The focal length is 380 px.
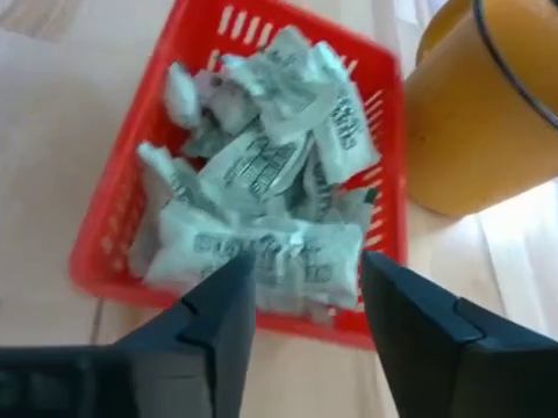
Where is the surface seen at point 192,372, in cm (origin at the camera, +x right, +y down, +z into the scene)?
(-1.2, 2.2, 5.2)

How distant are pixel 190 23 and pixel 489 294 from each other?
22.7cm

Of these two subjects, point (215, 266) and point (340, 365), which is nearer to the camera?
point (215, 266)

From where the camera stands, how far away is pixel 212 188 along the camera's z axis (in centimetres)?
15.1

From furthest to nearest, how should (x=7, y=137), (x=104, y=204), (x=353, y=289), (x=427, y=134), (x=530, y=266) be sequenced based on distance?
(x=530, y=266) → (x=427, y=134) → (x=7, y=137) → (x=353, y=289) → (x=104, y=204)

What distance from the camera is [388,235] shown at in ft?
0.511

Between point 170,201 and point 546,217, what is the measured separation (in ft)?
0.945

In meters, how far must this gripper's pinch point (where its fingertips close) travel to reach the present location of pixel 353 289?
0.038

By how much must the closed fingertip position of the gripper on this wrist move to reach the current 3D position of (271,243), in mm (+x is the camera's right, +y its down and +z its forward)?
(-14, -6, 24)

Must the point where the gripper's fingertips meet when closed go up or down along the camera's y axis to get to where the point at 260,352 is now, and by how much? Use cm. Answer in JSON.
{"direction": "down", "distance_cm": 4.6}

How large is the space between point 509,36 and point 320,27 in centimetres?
12.1

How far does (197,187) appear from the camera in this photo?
14.8 cm

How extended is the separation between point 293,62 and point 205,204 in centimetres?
7.5

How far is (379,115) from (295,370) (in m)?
0.129

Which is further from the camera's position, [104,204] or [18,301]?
[18,301]

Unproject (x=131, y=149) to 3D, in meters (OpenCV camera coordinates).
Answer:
(-0.049, -0.020, 0.126)

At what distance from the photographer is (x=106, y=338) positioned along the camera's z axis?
149 millimetres

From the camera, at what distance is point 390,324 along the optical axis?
0.086 metres

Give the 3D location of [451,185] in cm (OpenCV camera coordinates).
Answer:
(9.7, -1.3, 21.2)

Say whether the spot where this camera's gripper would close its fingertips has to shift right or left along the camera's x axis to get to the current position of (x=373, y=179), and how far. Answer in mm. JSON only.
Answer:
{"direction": "right", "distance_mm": 33}

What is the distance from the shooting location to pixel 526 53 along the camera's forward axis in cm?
22.0

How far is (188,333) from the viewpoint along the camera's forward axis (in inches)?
2.43

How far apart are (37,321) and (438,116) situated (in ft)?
0.667

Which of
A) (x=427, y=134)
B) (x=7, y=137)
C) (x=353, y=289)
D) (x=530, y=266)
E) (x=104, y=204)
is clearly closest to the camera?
(x=104, y=204)

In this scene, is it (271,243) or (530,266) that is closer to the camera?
(271,243)

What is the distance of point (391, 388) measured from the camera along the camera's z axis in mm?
87

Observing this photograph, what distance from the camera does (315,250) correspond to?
137 millimetres
